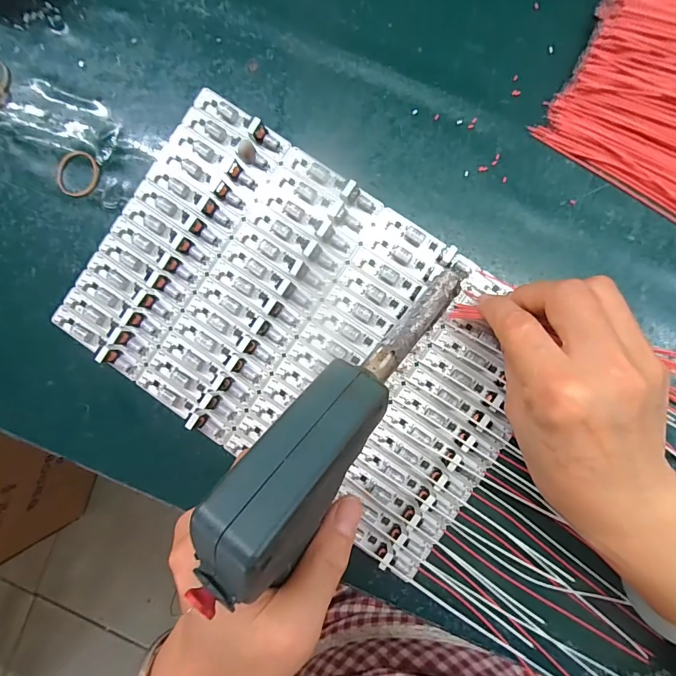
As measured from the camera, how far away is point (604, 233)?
258 millimetres

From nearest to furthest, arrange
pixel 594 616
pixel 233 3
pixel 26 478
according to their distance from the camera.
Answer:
1. pixel 594 616
2. pixel 233 3
3. pixel 26 478

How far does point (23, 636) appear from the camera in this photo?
1.061 metres

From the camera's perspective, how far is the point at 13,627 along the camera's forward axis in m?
1.057

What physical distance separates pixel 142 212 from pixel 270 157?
0.096 m

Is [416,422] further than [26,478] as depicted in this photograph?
No

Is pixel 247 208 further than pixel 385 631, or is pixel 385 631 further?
pixel 385 631

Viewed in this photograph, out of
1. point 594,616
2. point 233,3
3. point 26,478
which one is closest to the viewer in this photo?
point 594,616

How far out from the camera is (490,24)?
0.262 meters

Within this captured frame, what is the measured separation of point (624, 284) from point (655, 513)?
0.461ft

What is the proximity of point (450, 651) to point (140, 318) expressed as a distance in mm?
316

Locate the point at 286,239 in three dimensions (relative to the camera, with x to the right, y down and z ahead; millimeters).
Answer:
(-34, -66, 270)

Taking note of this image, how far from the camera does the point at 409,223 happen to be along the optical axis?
266 millimetres

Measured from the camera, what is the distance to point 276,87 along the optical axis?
274mm

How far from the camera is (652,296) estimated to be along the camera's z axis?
256 millimetres

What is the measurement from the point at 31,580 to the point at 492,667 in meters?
1.281

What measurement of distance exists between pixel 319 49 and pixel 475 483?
0.995 ft

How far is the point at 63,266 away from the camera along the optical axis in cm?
28.5

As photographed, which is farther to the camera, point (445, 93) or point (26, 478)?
point (26, 478)

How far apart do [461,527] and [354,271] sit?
17.9 centimetres

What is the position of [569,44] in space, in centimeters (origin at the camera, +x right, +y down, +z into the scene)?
(14.7, -18.7, 25.8)

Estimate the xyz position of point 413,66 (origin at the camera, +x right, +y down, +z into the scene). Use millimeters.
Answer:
(49, -178, 266)

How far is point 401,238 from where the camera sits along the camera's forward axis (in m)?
0.267
